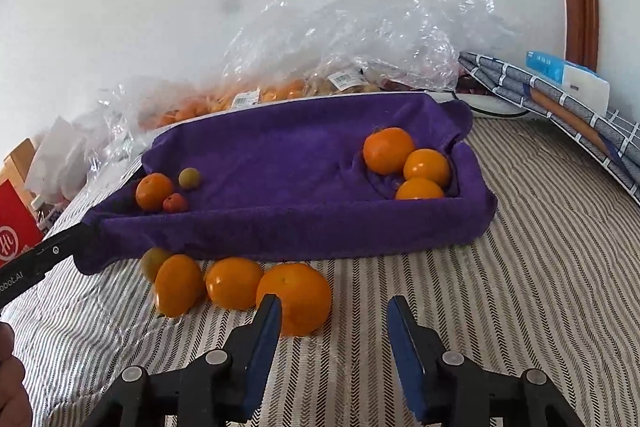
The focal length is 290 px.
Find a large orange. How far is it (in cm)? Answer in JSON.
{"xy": [302, 289], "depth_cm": 14.0}
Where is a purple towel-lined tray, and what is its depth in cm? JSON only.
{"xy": [289, 189], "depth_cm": 24.3}
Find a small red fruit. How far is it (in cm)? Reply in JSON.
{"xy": [176, 204], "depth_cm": 23.3}
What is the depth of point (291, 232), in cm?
17.7
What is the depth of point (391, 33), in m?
0.34
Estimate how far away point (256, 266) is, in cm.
16.5
